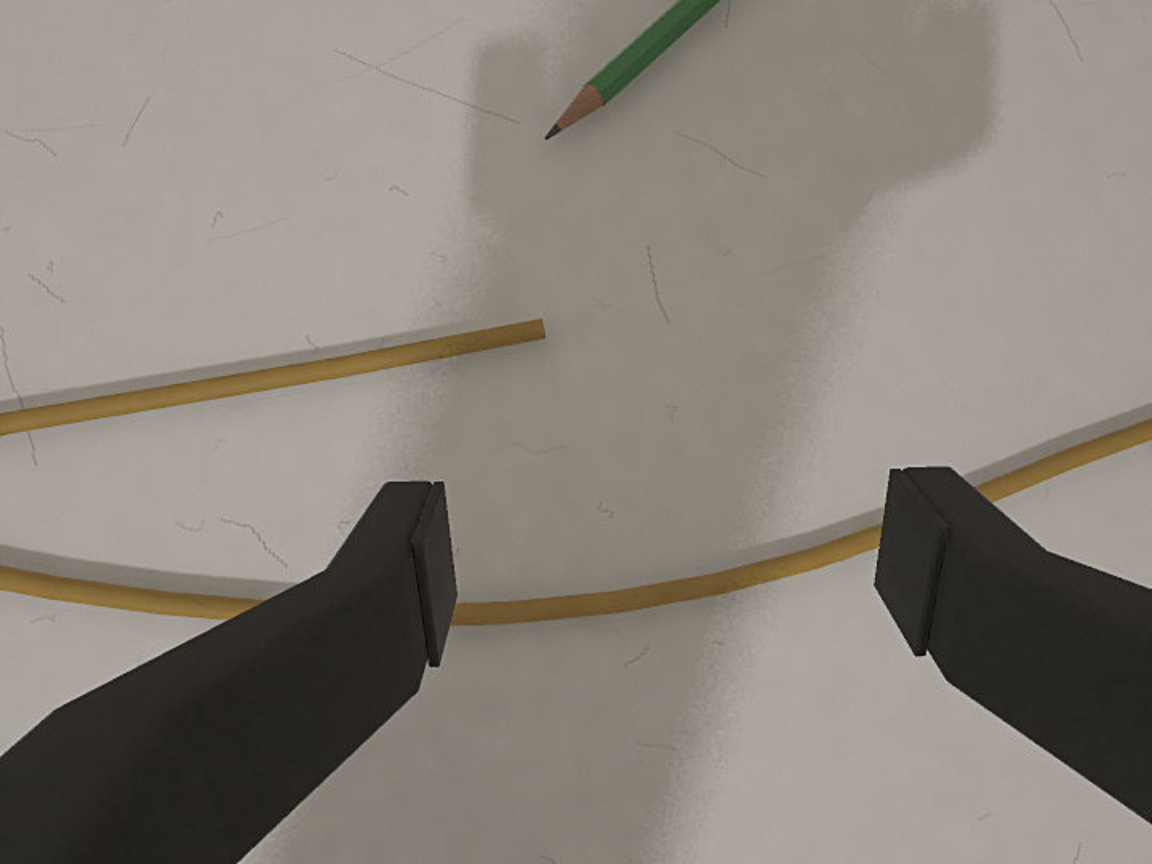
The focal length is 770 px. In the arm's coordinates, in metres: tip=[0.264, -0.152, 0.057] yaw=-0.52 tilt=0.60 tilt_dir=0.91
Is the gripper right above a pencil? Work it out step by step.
Pencil: pixel (632, 60)
Where the gripper would land, going straight down: (607, 549)
Error right in the picture ≈ 0.011 m
Error up in the picture ≈ 0.134 m
Picture right, in the arm's axes = (cos(yaw), sin(yaw)) = (cos(-0.52), sin(-0.52)) = (0.868, -0.497)
Picture up, in the arm's axes = (-sin(yaw), cos(yaw)) = (0.497, 0.868)
Move = error right * picture right + error up * picture up = 0.011 * (0.868, -0.497) + 0.134 * (0.497, 0.868) = (0.076, 0.111) m
Goal = tip + move = (0.264, -0.152) + (0.076, 0.111) = (0.340, -0.041) m
Length of the move = sqrt(0.076^2 + 0.111^2) = 0.135 m
Lined up (within 0.02 m)? 0.135 >= 0.02, so no
